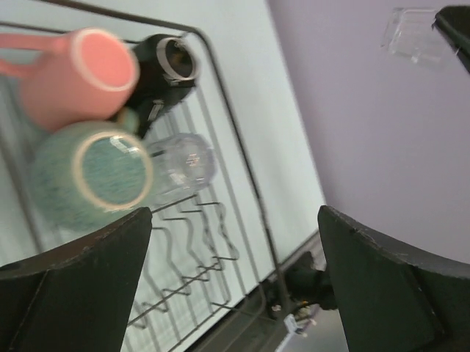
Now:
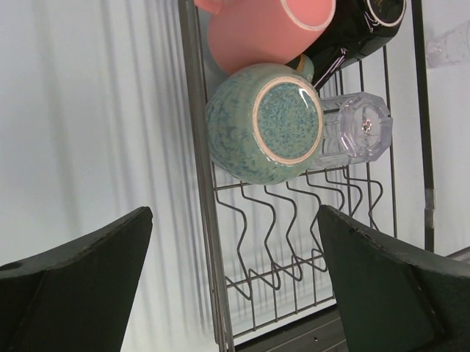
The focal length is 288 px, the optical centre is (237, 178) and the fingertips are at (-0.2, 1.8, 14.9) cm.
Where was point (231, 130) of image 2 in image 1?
[56, 191]
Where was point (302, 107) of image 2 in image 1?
[127, 156]
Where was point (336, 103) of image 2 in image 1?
[159, 146]
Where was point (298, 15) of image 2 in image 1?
[102, 78]
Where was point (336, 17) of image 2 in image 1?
[145, 75]
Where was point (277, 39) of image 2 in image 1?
[88, 100]
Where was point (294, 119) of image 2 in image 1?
[121, 168]
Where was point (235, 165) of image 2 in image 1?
[71, 222]
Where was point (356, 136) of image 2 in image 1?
[186, 170]
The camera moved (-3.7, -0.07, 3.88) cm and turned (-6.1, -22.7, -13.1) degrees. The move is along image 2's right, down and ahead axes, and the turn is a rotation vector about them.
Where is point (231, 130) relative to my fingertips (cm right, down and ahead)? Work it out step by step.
In image 1: (56, 191)
Lens distortion: small
Corrected for the turn = (56, 191) rotated by (6.1, 22.7, 13.1) degrees = (192, 137)
Parallax in x = 192 − 231 = -39 px
Pixels from centre = 192 − 237 = -45 px
Depth = (focal length × move right − pixels from centre × move ahead) ÷ parallax = (288 × (-3.7) − (-45) × 3.88) ÷ (-39) = (-1065.6 − (-174.6)) ÷ (-39) = -891 ÷ (-39) = 22.8 cm
Right of the camera = (x − centre x) × depth ÷ focal length = (231 − 237) × 22.8 ÷ 288 = -0.5 cm
Down from the camera = (y − centre y) × depth ÷ focal length = (130 − 178) × 22.8 ÷ 288 = -3.8 cm
From the fingertips = (right, down, depth) − fingertips = (-0.5, -3.8, 22.8) − (-0.2, 1.8, 14.9) = (-0.3, -5.6, 7.9) cm
Is that point where the fingertips would close? no
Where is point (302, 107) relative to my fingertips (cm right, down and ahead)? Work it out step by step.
In image 1: (127, 156)
Lens distortion: small
Corrected for the turn = (127, 156) rotated by (6.1, 22.7, 13.1) degrees = (255, 116)
Parallax in x = 255 − 302 = -47 px
Pixels from centre = 255 − 237 = 18 px
Depth = (focal length × move right − pixels from centre × move ahead) ÷ parallax = (288 × (-3.7) − 18 × 3.88) ÷ (-47) = (-1065.6 − 69.84) ÷ (-47) = -1135.44 ÷ (-47) = 24.2 cm
Right of the camera = (x − centre x) × depth ÷ focal length = (302 − 237) × 24.2 ÷ 288 = 5.5 cm
Down from the camera = (y − centre y) × depth ÷ focal length = (107 − 178) × 24.2 ÷ 288 = -6.0 cm
From the fingertips = (right, down, depth) − fingertips = (5.5, -6.0, 24.2) − (-0.2, 1.8, 14.9) = (5.7, -7.8, 9.3) cm
Is that point where the fingertips would close? no
